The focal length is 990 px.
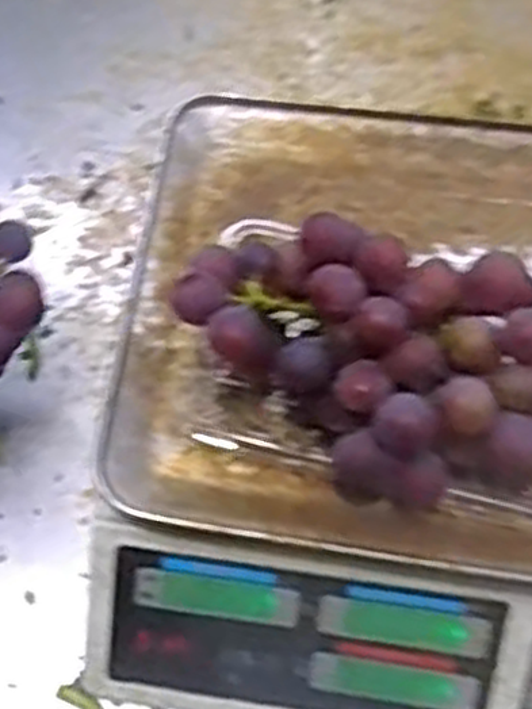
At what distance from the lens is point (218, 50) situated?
71.5cm

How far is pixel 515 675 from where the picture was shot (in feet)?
1.566

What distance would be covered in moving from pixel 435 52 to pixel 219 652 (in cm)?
45.6

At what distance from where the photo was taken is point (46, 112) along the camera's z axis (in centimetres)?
68.6

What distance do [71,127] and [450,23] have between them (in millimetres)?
285

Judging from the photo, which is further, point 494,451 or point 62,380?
point 62,380

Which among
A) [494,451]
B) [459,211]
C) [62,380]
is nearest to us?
[494,451]

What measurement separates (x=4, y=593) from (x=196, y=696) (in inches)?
4.83

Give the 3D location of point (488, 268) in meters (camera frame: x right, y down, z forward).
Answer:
(0.092, -0.036, 0.424)

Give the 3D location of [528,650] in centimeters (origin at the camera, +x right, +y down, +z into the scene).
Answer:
(11.8, 13.4, 47.1)

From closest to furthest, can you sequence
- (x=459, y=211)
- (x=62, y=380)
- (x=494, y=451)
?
(x=494, y=451) < (x=459, y=211) < (x=62, y=380)

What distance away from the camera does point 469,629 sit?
0.471 meters

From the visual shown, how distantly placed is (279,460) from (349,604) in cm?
7.5

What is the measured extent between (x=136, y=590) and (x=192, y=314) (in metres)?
0.145

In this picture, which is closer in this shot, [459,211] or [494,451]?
[494,451]

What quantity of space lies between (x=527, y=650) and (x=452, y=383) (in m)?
0.143

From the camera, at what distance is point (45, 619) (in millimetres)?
533

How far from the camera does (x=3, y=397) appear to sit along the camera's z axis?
589 mm

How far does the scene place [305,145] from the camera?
0.542 metres

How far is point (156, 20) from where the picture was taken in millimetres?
725

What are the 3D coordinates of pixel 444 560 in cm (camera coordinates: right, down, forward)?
(7.5, 8.8, 43.8)

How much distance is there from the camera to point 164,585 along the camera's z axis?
1.553 ft
